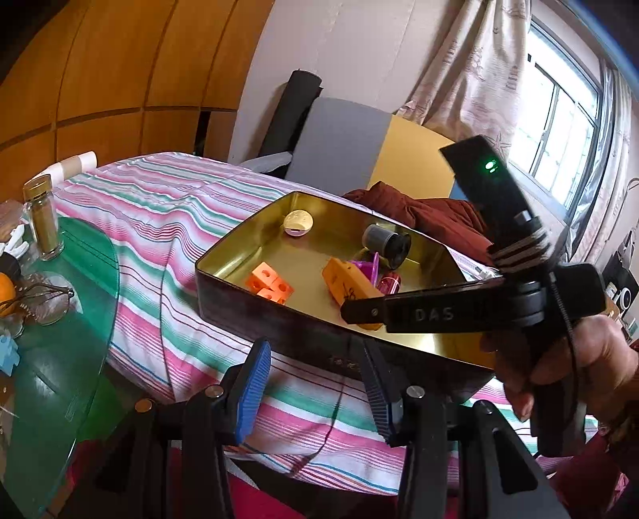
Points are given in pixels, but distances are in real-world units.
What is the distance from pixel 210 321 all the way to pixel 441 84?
137.5 cm

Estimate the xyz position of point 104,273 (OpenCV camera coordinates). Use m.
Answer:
(-0.218, -0.004, 0.187)

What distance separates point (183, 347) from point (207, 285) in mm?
53

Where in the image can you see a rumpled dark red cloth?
(435, 212)

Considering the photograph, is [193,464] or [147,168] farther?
[147,168]

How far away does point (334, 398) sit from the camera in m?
0.165

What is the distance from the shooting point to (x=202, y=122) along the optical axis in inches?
36.14

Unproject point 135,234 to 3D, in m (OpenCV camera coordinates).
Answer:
(-0.230, -0.056, 0.251)

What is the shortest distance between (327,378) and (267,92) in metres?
1.489

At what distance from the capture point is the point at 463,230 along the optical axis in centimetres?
54.6

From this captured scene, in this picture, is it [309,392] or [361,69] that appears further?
[361,69]

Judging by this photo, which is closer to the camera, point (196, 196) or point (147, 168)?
point (196, 196)

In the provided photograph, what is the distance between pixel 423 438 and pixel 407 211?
60.4cm

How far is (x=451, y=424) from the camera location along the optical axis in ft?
0.199

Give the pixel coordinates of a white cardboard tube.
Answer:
[76, 164]

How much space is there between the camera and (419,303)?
0.338ft

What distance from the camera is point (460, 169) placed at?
0.314ft

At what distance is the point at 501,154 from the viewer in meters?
0.782

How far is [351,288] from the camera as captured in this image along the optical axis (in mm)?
192
